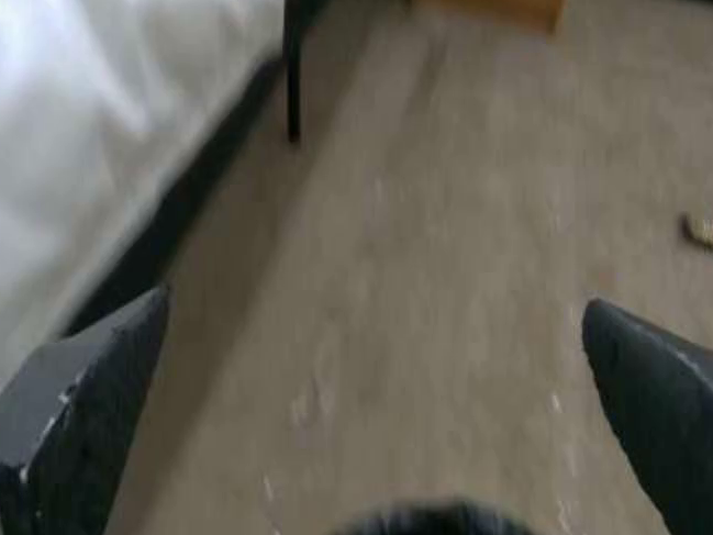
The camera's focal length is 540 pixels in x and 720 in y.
Query: How far is the surface at x=74, y=11 from where the picture was taken in cm? Tell me briefly.
Result: The depth is 33.5 cm.
Query: How far is the surface at x=318, y=476 from where the picture was taken in cm? Tell me briefly.
Result: The depth is 69.6 cm.
Query: How far is the surface at x=673, y=4 from where the picture was taken in cm? Tell me briefly.
Result: The depth is 163.0 cm.
Query: How far is the surface at x=526, y=95 from where the picture was taken in cm? Tell me briefly.
Result: The depth is 127.9 cm.
Query: How far is the surface at x=528, y=156 from where the picture was taken in cm? Tell me briefly.
Result: The depth is 114.3 cm.
Query: How far is the surface at x=694, y=201 from where the picture was taken in cm? Tell me briefly.
Result: The depth is 110.6 cm.
Query: Depth estimate for the surface at x=523, y=221, please. Measure in cm. Tell me briefly.
Result: Somewhere near 102.6 cm.
